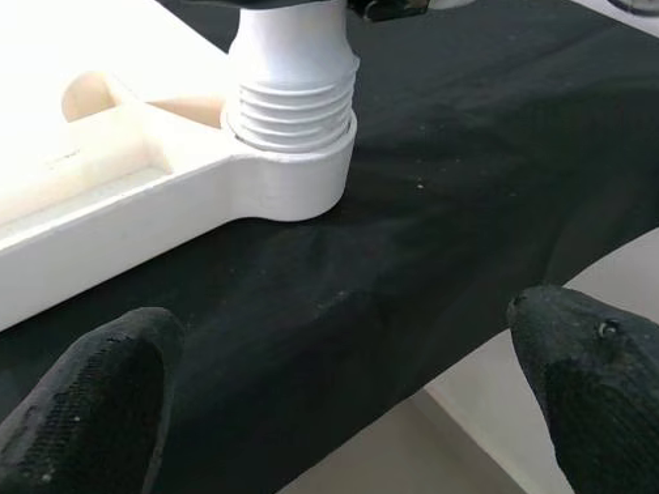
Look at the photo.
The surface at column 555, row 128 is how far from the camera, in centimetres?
31.8
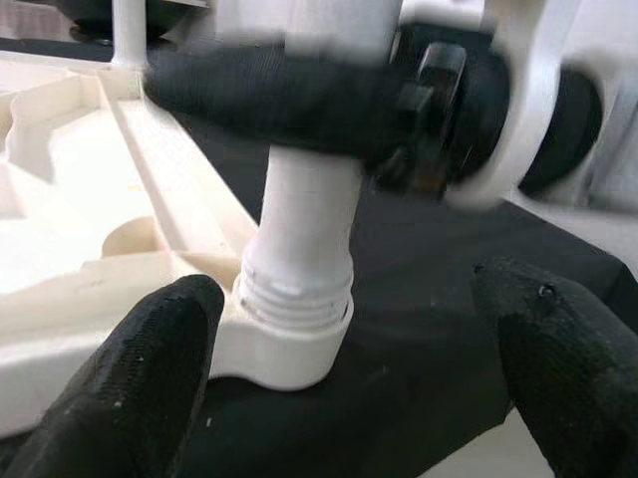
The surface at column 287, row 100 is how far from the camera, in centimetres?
10.4
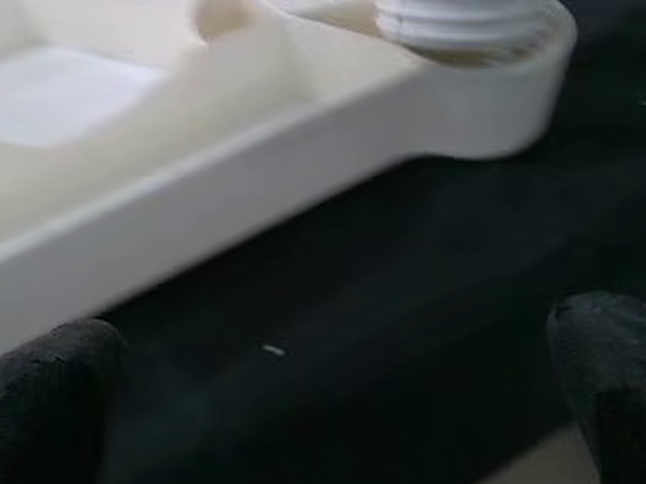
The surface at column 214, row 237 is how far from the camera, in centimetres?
19.4
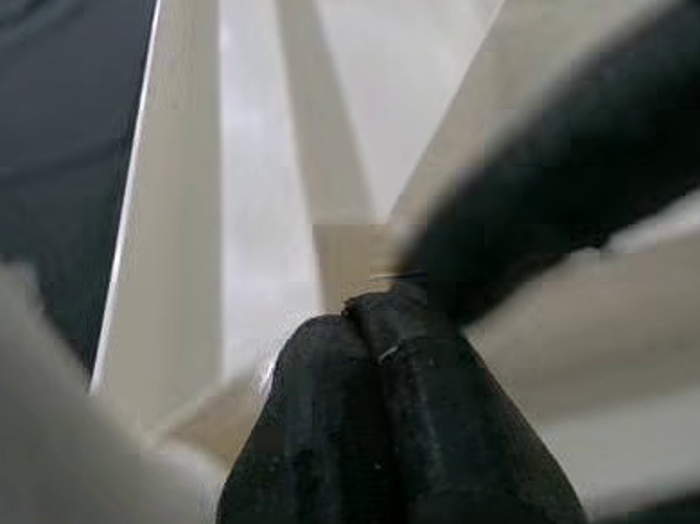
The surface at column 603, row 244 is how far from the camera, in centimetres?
10.2
